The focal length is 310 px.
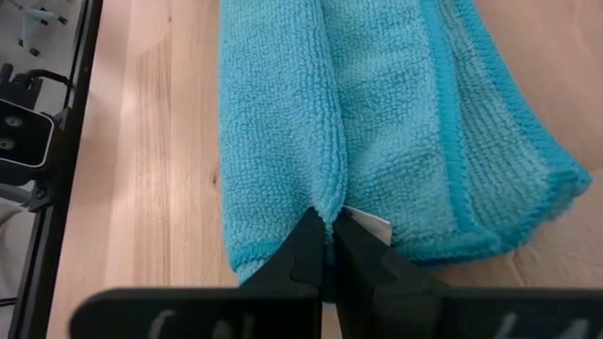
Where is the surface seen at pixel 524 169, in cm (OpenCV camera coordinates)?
(6.4, 0.0, 8.7)

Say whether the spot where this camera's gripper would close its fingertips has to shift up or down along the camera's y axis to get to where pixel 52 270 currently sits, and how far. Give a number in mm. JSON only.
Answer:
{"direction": "down", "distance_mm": 43}

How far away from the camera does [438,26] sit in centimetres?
10.7

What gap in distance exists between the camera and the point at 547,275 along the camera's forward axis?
8.5cm

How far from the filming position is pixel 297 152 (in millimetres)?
107

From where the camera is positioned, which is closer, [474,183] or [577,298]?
[577,298]

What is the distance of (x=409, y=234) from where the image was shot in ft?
0.302

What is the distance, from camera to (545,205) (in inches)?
3.30

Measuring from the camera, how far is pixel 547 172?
0.084 m

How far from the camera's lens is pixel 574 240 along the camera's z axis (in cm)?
8.4

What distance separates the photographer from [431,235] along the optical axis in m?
0.089

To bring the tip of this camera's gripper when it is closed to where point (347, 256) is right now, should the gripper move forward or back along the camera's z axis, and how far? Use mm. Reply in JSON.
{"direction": "back", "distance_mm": 33}

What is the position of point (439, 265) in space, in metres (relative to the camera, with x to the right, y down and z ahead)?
(0.041, 0.028, 0.091)

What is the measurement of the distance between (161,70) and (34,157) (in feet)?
0.344

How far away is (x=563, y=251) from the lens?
0.084 metres

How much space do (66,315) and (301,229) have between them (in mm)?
163

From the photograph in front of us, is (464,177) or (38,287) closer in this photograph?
(464,177)

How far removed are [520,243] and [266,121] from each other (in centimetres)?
9.0

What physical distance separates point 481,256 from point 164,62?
0.203m

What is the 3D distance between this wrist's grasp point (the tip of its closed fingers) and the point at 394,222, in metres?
0.023

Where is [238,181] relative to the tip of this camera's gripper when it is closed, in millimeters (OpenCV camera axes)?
(-33, -15, 1)

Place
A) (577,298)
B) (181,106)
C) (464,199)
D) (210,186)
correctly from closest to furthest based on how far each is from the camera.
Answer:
(577,298), (464,199), (210,186), (181,106)

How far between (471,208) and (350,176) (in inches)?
1.46

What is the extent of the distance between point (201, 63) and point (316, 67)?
9.8cm

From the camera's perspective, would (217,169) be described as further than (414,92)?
Yes

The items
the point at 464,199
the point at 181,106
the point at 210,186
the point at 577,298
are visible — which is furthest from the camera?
the point at 181,106

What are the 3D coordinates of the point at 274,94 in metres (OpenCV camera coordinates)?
(-0.011, -0.029, 0.117)
